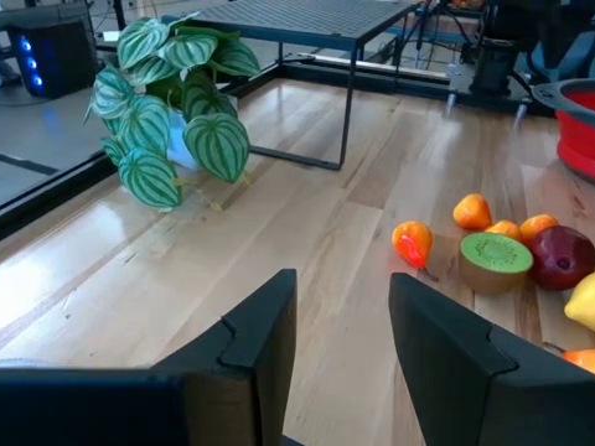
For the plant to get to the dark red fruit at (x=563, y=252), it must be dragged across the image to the right.
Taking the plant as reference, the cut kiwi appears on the right side in the photo.
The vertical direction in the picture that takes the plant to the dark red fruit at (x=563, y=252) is down.
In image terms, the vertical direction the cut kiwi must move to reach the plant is up.
